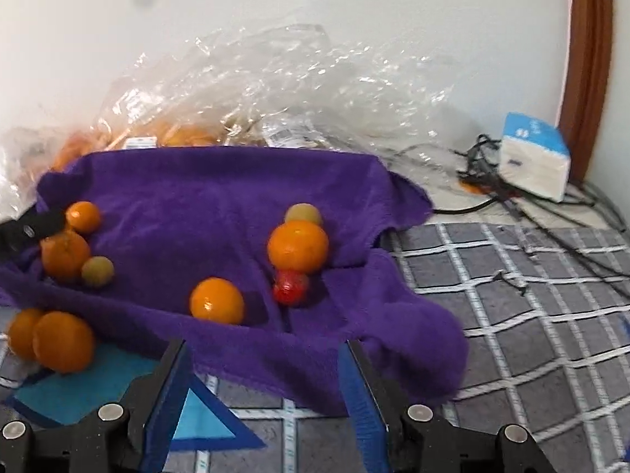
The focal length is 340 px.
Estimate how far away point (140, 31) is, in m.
0.368
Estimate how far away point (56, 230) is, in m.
0.186
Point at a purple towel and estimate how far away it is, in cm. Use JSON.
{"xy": [186, 216], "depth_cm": 29.1}
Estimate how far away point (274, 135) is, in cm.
33.3
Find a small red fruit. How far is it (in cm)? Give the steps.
Position in the image: (290, 286)
Edge pixels: (285, 305), (295, 271)
Span in the image = √((295 − 285)² + (305 − 271)²) = 35 px
True span ≈ 2.1 cm
Distance = focal length × true span ÷ span in the image = 340 × 2.1 ÷ 35 = 20.4 cm
